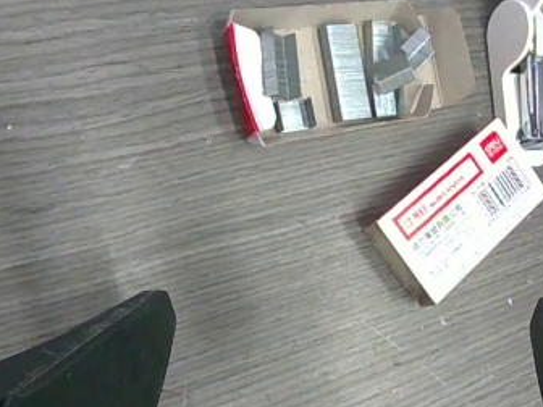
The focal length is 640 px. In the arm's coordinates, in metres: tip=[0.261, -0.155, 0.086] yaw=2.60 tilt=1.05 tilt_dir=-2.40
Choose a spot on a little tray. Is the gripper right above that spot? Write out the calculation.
Little tray: at (448, 29)
Going straight down, the gripper lands at: (253, 303)
Gap right in the image ≈ 0.067 m
Gap up in the image ≈ 0.103 m
Image right, in the arm's axes = (cos(yaw), sin(yaw)) = (cos(2.60), sin(2.60)) = (-0.857, 0.516)
Image up, in the arm's axes = (-sin(yaw), cos(yaw)) = (-0.516, -0.857)
Move = gap right × image right + gap up × image up = 0.067 × (-0.857, 0.516) + 0.103 × (-0.516, -0.857) = (-0.111, -0.054) m
Goal = tip + move = (0.261, -0.155) + (-0.111, -0.054) = (0.150, -0.209) m
Length of the move = √((-0.111)² + (-0.054)²) = 0.123 m
Lined up (within 0.02 m)? 0.123 ≥ 0.02, so no
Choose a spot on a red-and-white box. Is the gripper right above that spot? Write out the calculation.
Red-and-white box: at (464, 210)
Going straight down, the gripper lands at: (253, 303)
Gap right in the image ≈ 0.074 m
Gap up in the image ≈ 0.034 m
Image right, in the arm's axes = (cos(yaw), sin(yaw)) = (cos(2.60), sin(2.60)) = (-0.857, 0.516)
Image up, in the arm's axes = (-sin(yaw), cos(yaw)) = (-0.516, -0.857)
Move = gap right × image right + gap up × image up = 0.074 × (-0.857, 0.516) + 0.034 × (-0.516, -0.857) = (-0.081, 0.009) m
Goal = tip + move = (0.261, -0.155) + (-0.081, 0.009) = (0.180, -0.146) m
Length of the move = √((-0.081)² + 0.009²) = 0.081 m
Lined up (within 0.02 m)? 0.081 ≥ 0.02, so no
